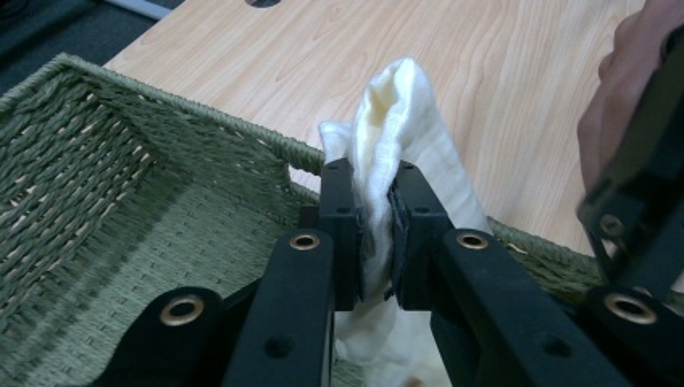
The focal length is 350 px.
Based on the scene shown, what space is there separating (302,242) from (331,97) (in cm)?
29.2

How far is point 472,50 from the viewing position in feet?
1.265

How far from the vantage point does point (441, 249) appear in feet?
0.250

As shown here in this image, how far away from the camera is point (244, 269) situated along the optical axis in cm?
25.5

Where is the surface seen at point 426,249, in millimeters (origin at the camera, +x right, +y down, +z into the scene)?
(20, 13, 85)

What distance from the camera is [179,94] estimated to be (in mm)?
356

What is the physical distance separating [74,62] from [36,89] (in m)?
0.026

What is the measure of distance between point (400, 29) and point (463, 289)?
40.2 cm

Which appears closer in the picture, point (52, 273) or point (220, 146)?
point (220, 146)

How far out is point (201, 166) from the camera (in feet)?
0.843

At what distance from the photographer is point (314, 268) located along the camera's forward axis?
69mm

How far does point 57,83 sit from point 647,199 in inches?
11.32

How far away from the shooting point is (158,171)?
299 millimetres

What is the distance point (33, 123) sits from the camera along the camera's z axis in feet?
0.674

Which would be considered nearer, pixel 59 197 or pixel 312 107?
pixel 59 197

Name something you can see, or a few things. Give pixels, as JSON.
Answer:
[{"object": "white cloth", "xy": [403, 113]}]

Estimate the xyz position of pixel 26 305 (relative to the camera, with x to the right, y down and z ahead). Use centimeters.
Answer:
(-22.1, 7.8, 24.4)

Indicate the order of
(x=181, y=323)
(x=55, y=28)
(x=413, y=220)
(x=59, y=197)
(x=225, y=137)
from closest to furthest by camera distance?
(x=181, y=323)
(x=413, y=220)
(x=225, y=137)
(x=59, y=197)
(x=55, y=28)
